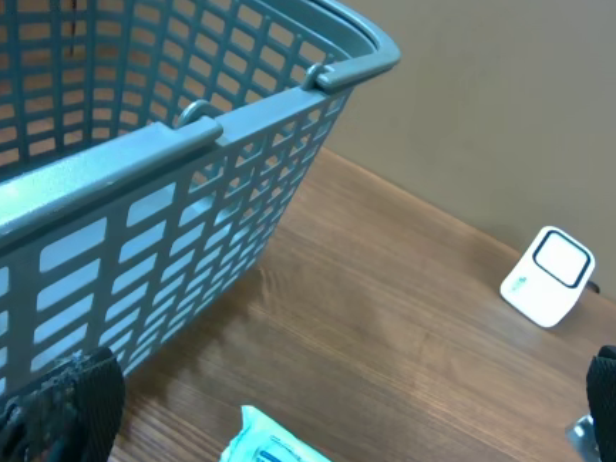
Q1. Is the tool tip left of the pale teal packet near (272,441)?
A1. no

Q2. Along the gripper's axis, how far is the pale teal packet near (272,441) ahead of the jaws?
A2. 16.2 cm

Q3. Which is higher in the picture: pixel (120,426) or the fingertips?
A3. the fingertips

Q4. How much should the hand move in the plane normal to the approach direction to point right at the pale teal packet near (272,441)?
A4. 6.6 cm left, then 23.7 cm down

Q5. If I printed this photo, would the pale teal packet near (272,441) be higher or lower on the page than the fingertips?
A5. lower

